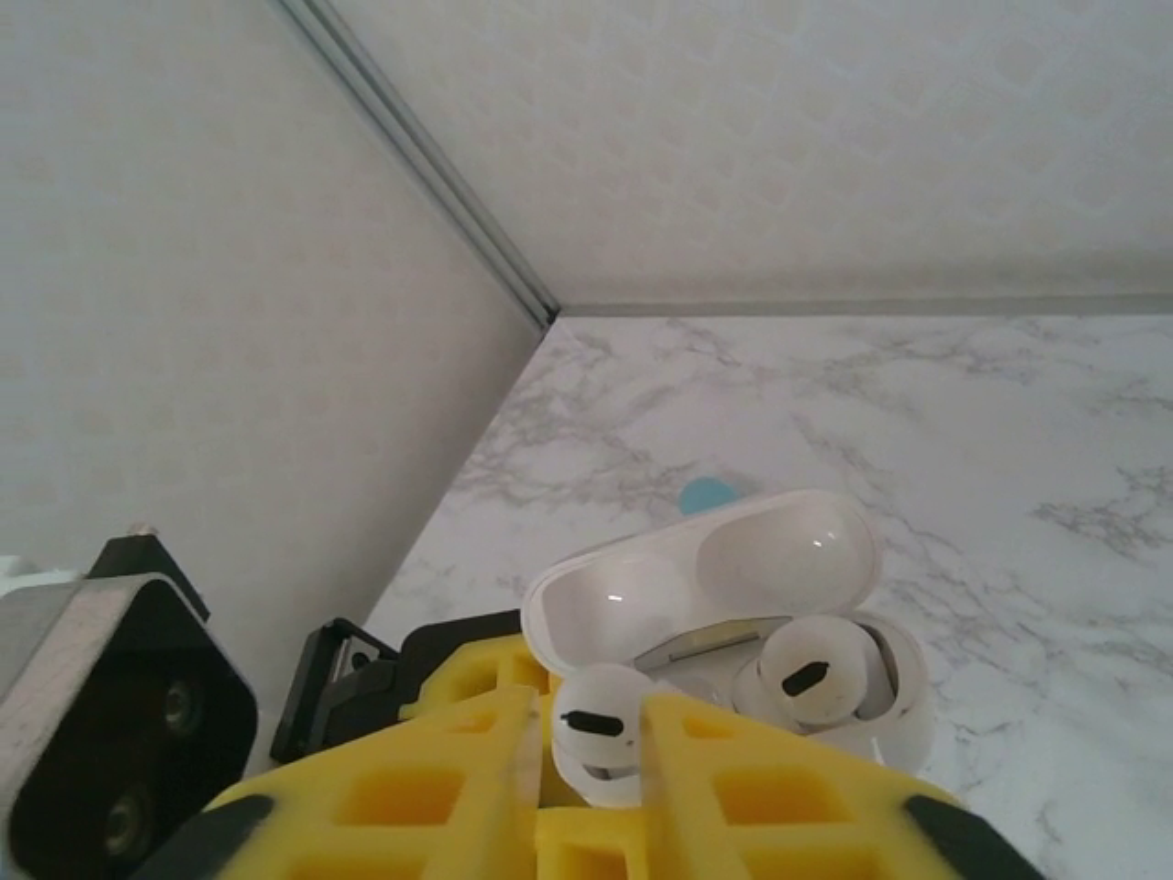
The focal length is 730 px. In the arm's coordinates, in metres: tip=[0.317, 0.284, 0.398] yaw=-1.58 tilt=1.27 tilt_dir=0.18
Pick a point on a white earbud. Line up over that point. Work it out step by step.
White earbud: at (816, 677)
Spot straight below the gripper: below the image
Error right in the image ≈ 0.025 m
Error up in the image ≈ 0.010 m
Image right, in the arm's axes = (cos(yaw), sin(yaw)) = (cos(-1.58), sin(-1.58)) = (-0.009, -1.000)
Image up, in the arm's axes = (-sin(yaw), cos(yaw)) = (1.000, -0.009)
Move = error right · image right + error up · image up = 0.025 · (-0.009, -1.000) + 0.010 · (1.000, -0.009) = (0.010, -0.025) m
New position = tip + move = (0.317, 0.284) + (0.010, -0.025) = (0.327, 0.259) m
Distance to move = √(0.010² + (-0.025)²) = 0.027 m
Lined up already (within 0.02 m)? 0.027 ≥ 0.02, so no
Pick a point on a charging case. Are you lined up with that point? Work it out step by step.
Charging case: at (682, 600)
Spot straight below the gripper: below the image
Error right in the image ≈ 0.008 m
Error up in the image ≈ 0.026 m
Image right, in the arm's axes = (cos(yaw), sin(yaw)) = (cos(-1.58), sin(-1.58)) = (-0.009, -1.000)
Image up, in the arm's axes = (-sin(yaw), cos(yaw)) = (1.000, -0.009)
Move = error right · image right + error up · image up = 0.008 · (-0.009, -1.000) + 0.026 · (1.000, -0.009) = (0.026, -0.008) m
New position = tip + move = (0.317, 0.284) + (0.026, -0.008) = (0.343, 0.276) m
Distance to move = √(0.026² + (-0.008)²) = 0.027 m
Lined up (within 0.02 m)? 0.027 ≥ 0.02, so no
